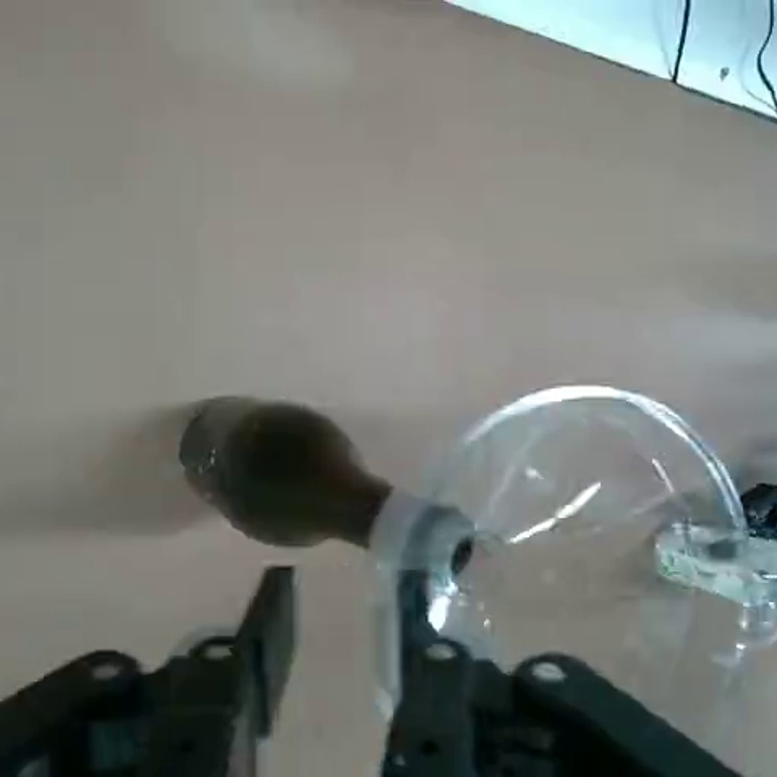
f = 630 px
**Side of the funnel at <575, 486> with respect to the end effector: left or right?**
Right.

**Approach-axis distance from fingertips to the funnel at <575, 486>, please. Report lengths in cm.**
12.5 cm.

